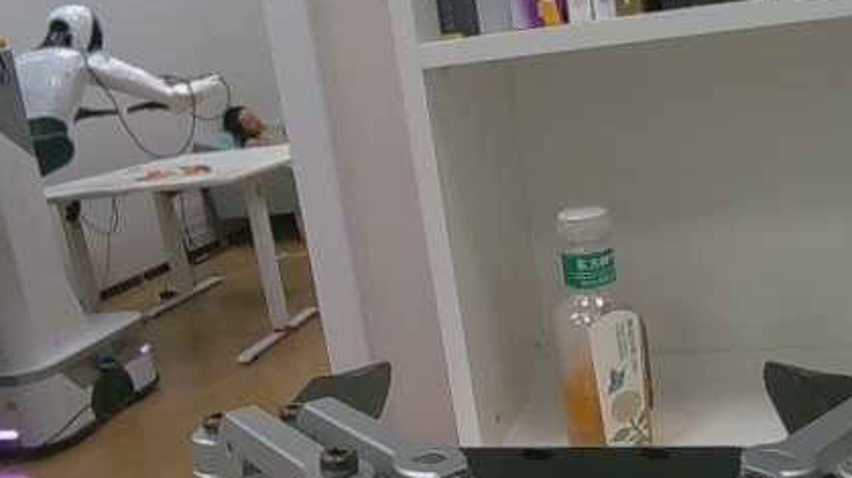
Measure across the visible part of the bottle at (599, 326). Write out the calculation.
True size ≈ 6.9 cm
Opposite edges: (553, 333), (640, 321)
Size in the image = sqrt((640 - 553)^2 + (333 - 321)^2) = 88 px
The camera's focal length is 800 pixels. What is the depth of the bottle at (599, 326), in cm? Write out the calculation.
Distance from the camera = focal length * true size / size in the image = 800 * 6.9 / 88 = 62.7 cm
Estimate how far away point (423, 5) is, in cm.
59.2
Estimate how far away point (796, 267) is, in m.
0.789
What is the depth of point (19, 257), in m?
2.474
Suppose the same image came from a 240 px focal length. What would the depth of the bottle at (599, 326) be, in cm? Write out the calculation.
Distance from the camera = focal length * true size / size in the image = 240 * 6.9 / 88 = 18.8 cm
